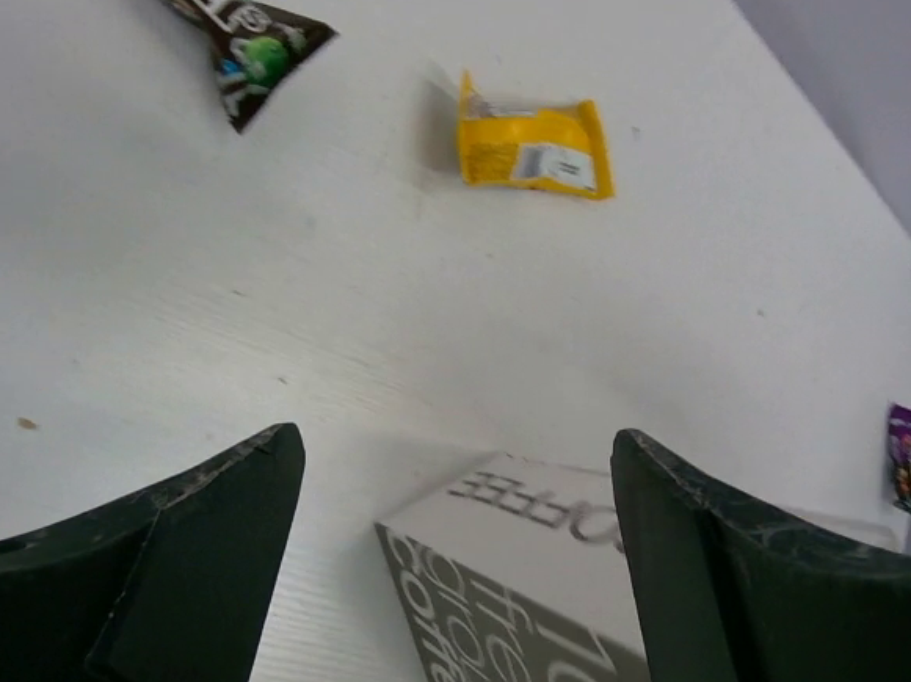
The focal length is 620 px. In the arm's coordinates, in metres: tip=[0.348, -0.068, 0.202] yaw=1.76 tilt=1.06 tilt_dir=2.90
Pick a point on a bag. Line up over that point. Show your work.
Bag: pixel (535, 585)
Going straight down, the gripper lands at: (240, 415)
Offset right in the picture ~ 0.075 m
Offset up in the picture ~ -0.063 m
Picture right, in the arm's axes = (cos(yaw), sin(yaw)) = (cos(1.76), sin(1.76)) = (-0.188, 0.982)
Picture up, in the arm's axes = (-sin(yaw), cos(yaw)) = (-0.982, -0.188)
Move = offset right * picture right + offset up * picture up = 0.075 * (-0.188, 0.982) + (-0.063) * (-0.982, -0.188) = (0.048, 0.085) m
New position = tip + move = (0.348, -0.068) + (0.048, 0.085) = (0.396, 0.017) m
Length of the move = sqrt(0.048**2 + 0.085**2) = 0.098 m
Lined up already (within 0.02 m)? 0.098 >= 0.02, so no
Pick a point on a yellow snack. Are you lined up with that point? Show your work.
Yellow snack: pixel (535, 149)
Going straight down, the gripper lands at: (240, 415)
Offset right in the picture ~ 0.153 m
Offset up in the picture ~ 0.153 m
Picture right, in the arm's axes = (cos(yaw), sin(yaw)) = (cos(1.76), sin(1.76)) = (-0.188, 0.982)
Picture up, in the arm's axes = (-sin(yaw), cos(yaw)) = (-0.982, -0.188)
Move = offset right * picture right + offset up * picture up = 0.153 * (-0.188, 0.982) + 0.153 * (-0.982, -0.188) = (-0.179, 0.121) m
New position = tip + move = (0.348, -0.068) + (-0.179, 0.121) = (0.169, 0.053) m
Length of the move = sqrt((-0.179)**2 + 0.121**2) = 0.216 m
Lined up (within 0.02 m)? 0.216 >= 0.02, so no
